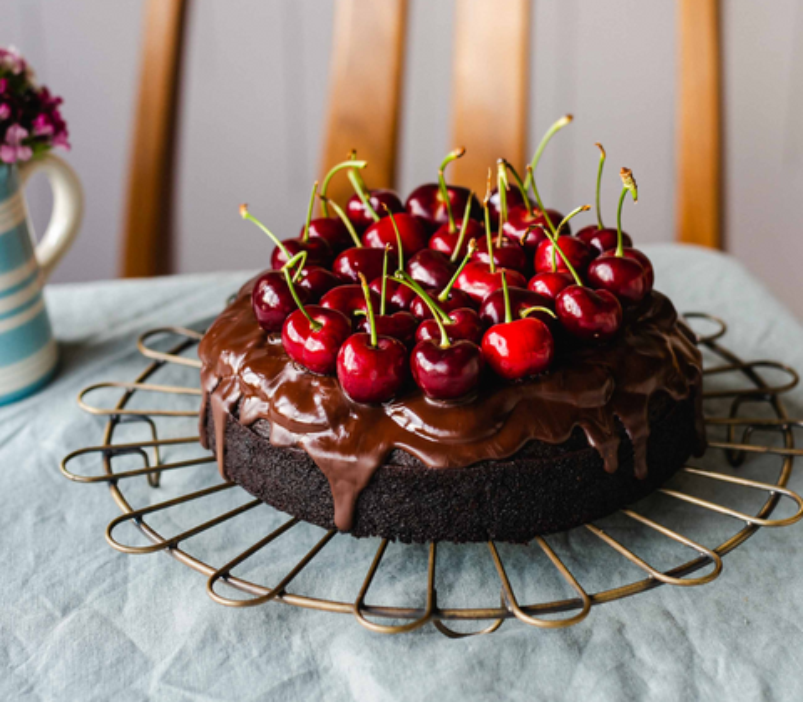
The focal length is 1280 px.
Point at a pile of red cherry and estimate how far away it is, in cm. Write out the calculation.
Location: (445, 283)
Edges: (251, 300), (649, 263)
Size in pixels = sqrt((649 - 251)**2 + (300 - 263)**2) = 400 px
True size ~ 15.0 cm
Depth = focal length * true size / size in pixels = 1280 * 15.0 / 400 = 48.0 cm
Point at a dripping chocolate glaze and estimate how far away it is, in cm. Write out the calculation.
Location: (440, 427)
Edges: (204, 412), (696, 391)
Size in pixels = sqrt((696 - 204)**2 + (412 - 391)**2) = 492 px
True size ~ 17.3 cm
Depth = focal length * true size / size in pixels = 1280 * 17.3 / 492 = 45.0 cm
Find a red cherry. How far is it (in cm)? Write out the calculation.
Location: (519, 348)
Edges: (482, 351), (554, 345)
Size in pixels = sqrt((554 - 482)**2 + (351 - 345)**2) = 72 px
True size ~ 2.5 cm
Depth = focal length * true size / size in pixels = 1280 * 2.5 / 72 = 44.4 cm
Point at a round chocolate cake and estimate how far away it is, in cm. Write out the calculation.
Location: (460, 442)
Edges: (204, 442), (701, 432)
Size in pixels = sqrt((701 - 204)**2 + (442 - 432)**2) = 497 px
True size ~ 17.6 cm
Depth = focal length * true size / size in pixels = 1280 * 17.6 / 497 = 45.3 cm
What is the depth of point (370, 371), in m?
0.44
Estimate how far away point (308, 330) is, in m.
0.46
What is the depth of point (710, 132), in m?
0.80
